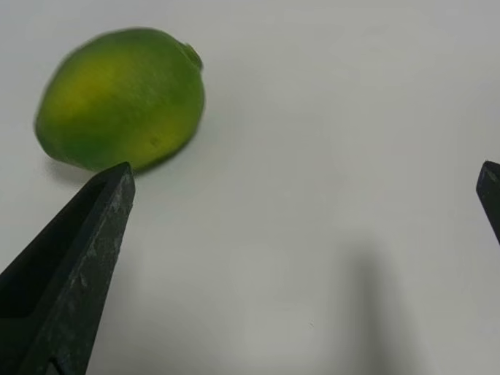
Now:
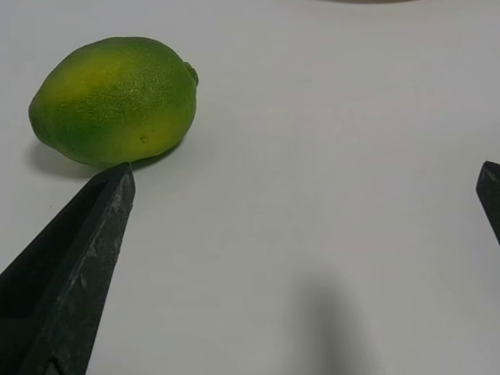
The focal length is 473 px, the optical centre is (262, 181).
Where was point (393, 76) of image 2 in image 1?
[416, 20]
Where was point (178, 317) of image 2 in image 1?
[215, 328]
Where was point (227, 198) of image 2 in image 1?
[249, 190]
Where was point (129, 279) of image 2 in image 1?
[162, 290]
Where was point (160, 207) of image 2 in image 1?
[183, 208]
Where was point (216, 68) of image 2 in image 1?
[222, 38]
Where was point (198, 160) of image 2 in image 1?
[215, 151]
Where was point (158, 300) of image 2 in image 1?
[193, 310]
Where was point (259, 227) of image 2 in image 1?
[286, 220]
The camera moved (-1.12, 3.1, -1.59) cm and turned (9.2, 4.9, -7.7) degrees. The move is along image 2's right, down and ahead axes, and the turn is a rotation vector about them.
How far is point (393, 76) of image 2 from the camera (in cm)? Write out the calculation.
Same point in image 1: (416, 20)
Lens distortion: small
Corrected for the turn = (416, 20) rotated by (-9.2, -4.9, 7.7) degrees = (382, 121)
Parallax in y = 121 - 76 = 45 px
Pixels from centre = 121 - 181 = -60 px
Depth = (focal length · move down - pixels from centre · move ahead) / parallax = (473 · 3.1 - (-60) · (-1.59)) / 45 = (1466.3 - 95.4) / 45 = 1370.9 / 45 = 30.5 cm
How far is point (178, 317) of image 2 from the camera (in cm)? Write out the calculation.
Same point in image 1: (215, 328)
Lens distortion: small
Corrected for the turn = (215, 328) rotated by (-9.2, -4.9, 7.7) degrees = (143, 408)
Parallax in y = 408 - 317 = 91 px
Pixels from centre = 408 - 181 = 227 px
Depth = (focal length · move down - pixels from centre · move ahead) / parallax = (473 · 3.1 - 227 · (-1.59)) / 91 = (1466.3 - (-360.93)) / 91 = 1827.23 / 91 = 20.1 cm
